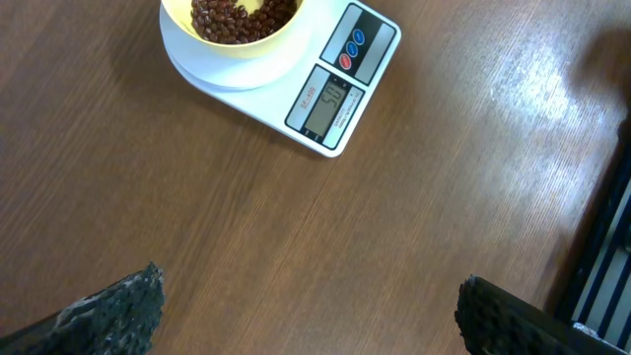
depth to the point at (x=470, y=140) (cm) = 32.7
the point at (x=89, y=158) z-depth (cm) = 31.9
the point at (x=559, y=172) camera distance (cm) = 32.5
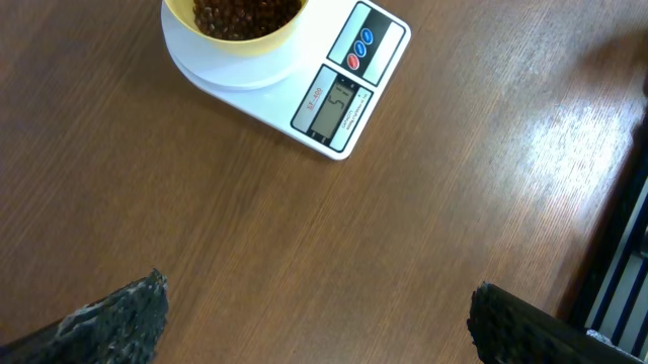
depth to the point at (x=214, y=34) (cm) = 28.5
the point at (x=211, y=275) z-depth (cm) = 30.7
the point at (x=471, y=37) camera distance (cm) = 33.7
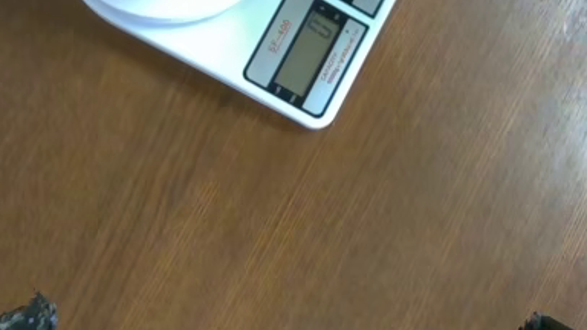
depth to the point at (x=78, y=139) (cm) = 31.8
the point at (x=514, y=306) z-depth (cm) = 31.2
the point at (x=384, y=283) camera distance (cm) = 31.2
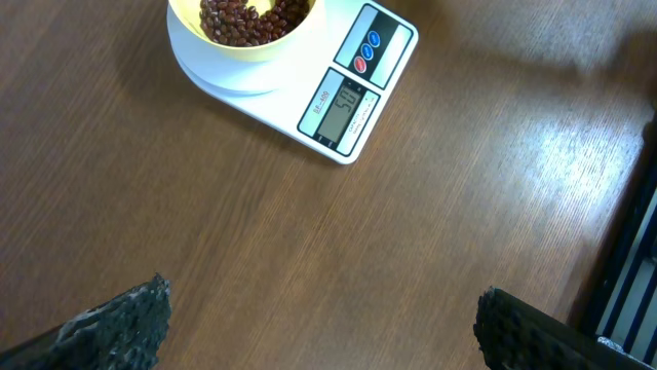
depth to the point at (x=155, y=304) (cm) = 8.8
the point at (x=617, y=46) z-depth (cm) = 34.0
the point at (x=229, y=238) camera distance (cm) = 31.3
